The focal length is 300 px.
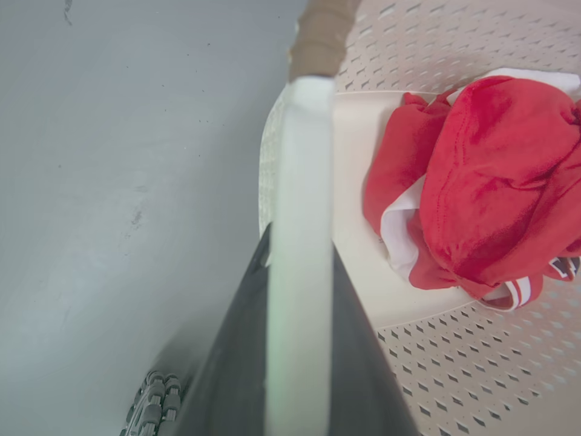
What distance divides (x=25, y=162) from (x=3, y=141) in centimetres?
4.2

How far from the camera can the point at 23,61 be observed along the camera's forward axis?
372mm

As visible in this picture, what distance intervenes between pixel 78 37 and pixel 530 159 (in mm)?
516

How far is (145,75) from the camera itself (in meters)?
0.391

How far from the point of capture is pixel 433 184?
20.9 centimetres

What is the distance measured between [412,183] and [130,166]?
33.9 centimetres

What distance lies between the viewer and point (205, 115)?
14.97 inches

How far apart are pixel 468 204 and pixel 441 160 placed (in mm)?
41

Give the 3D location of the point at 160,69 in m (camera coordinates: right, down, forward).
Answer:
(-0.171, -0.195, 0.390)

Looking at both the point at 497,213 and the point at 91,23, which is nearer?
the point at 497,213

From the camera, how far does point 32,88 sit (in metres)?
0.374

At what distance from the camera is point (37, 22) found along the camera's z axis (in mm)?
369

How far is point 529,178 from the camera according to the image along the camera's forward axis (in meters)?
0.205

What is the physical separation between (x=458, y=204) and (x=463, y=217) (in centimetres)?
1.1

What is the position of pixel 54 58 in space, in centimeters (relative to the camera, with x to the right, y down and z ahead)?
(-30.3, -20.4, 37.6)

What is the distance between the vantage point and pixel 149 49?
39.1 cm

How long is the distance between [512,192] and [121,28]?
485mm

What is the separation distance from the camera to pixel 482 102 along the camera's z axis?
0.663ft

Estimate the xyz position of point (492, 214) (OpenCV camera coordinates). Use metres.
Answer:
(0.149, -0.003, 0.210)
